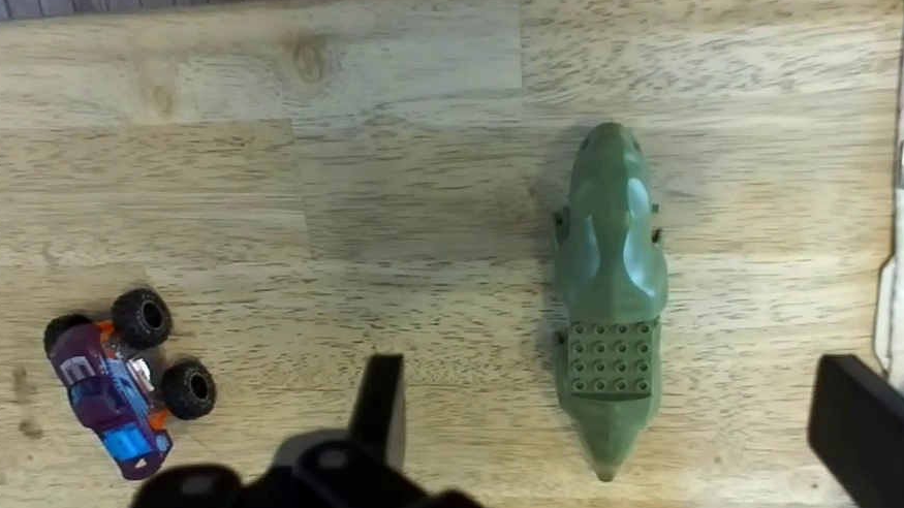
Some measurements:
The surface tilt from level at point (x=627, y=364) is 3°.
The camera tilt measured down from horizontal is 68°.
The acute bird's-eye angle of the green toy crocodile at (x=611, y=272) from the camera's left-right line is 87°.
